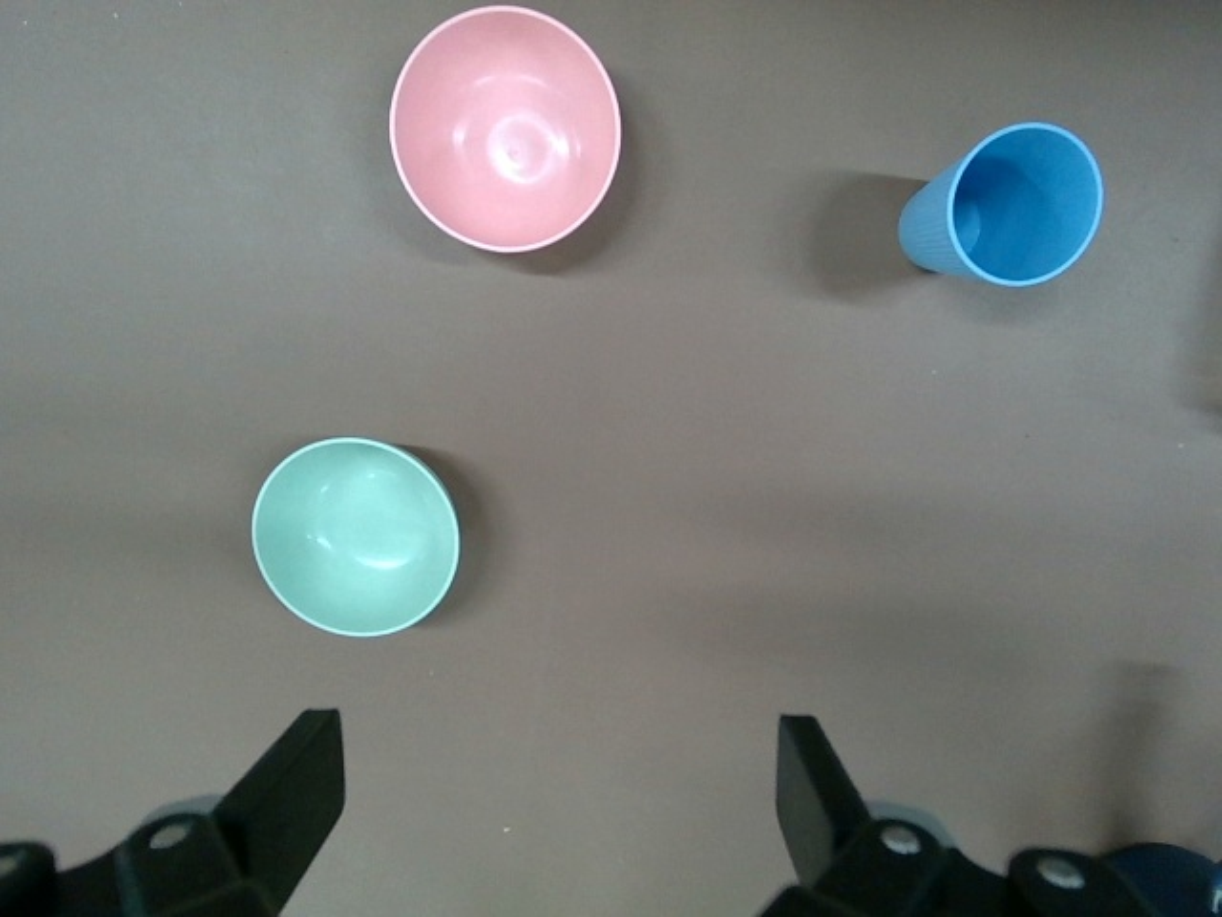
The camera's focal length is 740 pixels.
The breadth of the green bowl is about 13.3 cm.
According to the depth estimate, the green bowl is 52.8 cm from the camera.
